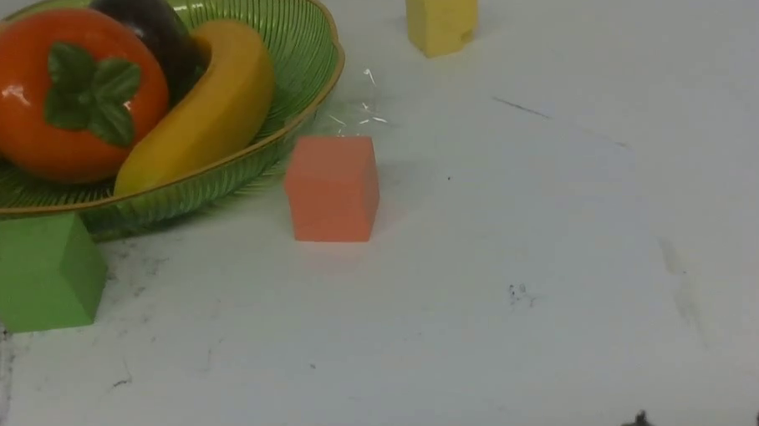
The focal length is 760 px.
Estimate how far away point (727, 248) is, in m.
0.328
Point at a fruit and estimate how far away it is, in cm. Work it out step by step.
Pixel: (73, 87)
Endpoints: (10, 160), (122, 25)
Size in pixels = √((122 − 10)² + (160 − 25)²) = 175 px
Physical size ≈ 8.4 cm
Depth = focal length × physical size ÷ size in pixels = 760 × 8.4 ÷ 175 = 36.5 cm
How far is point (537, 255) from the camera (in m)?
0.334
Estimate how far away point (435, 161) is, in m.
0.394
